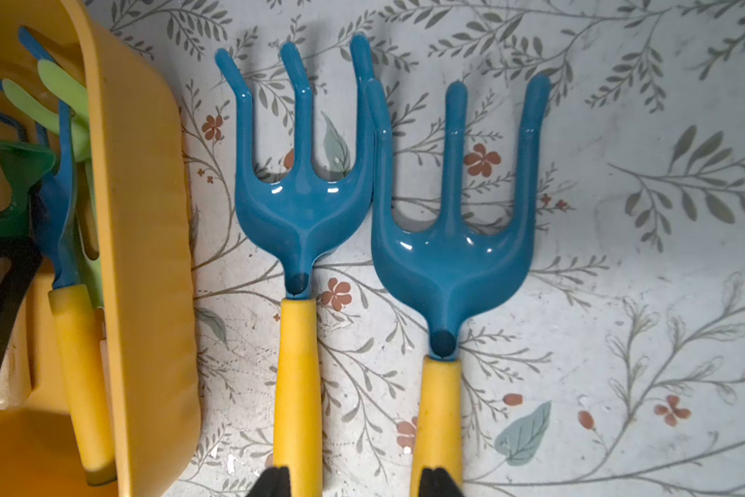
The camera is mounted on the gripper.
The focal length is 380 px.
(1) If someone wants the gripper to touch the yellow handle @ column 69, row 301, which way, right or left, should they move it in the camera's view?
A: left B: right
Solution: A
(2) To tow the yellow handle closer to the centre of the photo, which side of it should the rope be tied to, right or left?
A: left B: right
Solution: B
